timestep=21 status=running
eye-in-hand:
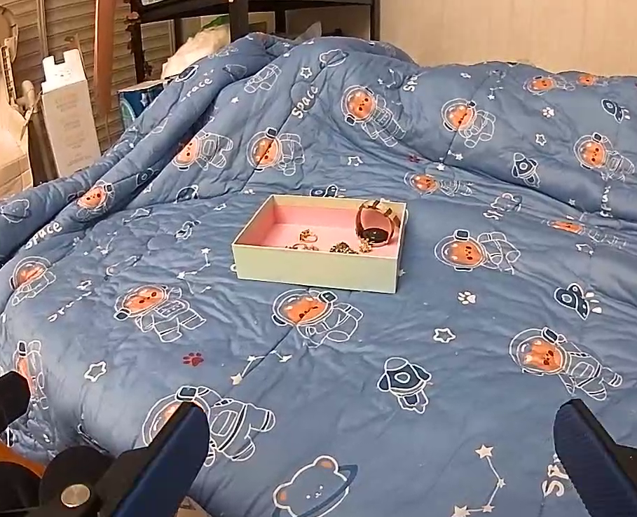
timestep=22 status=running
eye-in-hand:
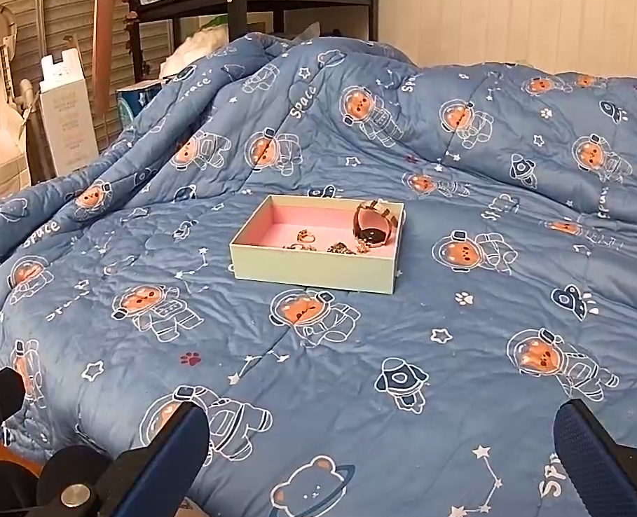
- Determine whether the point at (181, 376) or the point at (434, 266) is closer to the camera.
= point at (181, 376)
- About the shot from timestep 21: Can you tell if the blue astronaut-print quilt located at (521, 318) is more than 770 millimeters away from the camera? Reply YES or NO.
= NO
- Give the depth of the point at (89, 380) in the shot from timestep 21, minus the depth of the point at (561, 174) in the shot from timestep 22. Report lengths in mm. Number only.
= -264
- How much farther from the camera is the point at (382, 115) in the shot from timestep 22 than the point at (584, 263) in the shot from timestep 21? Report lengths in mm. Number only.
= 303
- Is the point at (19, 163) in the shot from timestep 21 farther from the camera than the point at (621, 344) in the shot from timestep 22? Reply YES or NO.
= YES
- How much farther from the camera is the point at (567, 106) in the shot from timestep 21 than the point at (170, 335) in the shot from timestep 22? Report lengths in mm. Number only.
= 236
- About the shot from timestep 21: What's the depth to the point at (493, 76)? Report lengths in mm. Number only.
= 794
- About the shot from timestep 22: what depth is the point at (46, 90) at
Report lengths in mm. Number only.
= 771
